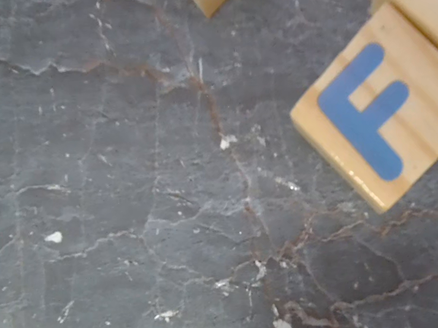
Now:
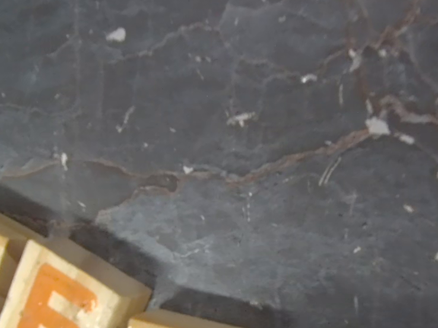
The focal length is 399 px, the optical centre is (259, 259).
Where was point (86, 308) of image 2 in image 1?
out of view
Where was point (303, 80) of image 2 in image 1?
[218, 285]
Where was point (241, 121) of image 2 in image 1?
[166, 317]
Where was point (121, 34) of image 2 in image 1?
[58, 236]
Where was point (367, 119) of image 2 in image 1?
[274, 321]
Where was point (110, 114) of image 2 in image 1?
[52, 307]
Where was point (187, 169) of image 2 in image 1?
out of view
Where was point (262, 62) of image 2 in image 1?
[182, 268]
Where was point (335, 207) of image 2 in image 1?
out of view
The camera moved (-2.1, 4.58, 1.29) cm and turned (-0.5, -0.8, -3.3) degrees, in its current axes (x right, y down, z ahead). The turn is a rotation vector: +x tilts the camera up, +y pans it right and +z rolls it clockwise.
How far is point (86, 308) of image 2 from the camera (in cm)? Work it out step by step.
Same point in image 1: out of view, so can't triangulate
Depth: about 9.7 cm
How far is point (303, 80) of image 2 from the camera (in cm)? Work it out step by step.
Same point in image 1: (218, 285)
Lens distortion: small, but non-square pixels can throw off triangulation
Depth: about 9.7 cm
